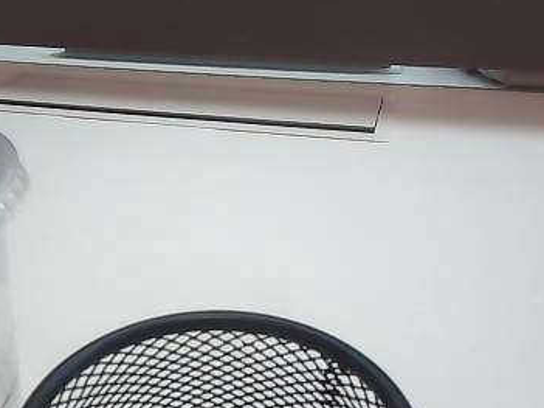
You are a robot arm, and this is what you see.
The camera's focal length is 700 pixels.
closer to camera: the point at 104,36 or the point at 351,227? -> the point at 351,227
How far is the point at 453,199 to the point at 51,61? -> roughly 508mm
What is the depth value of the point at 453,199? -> Looks like 487mm.
